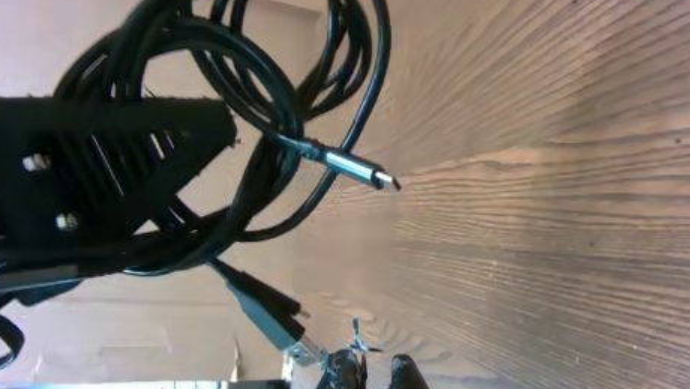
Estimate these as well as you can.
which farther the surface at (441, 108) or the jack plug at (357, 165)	the surface at (441, 108)
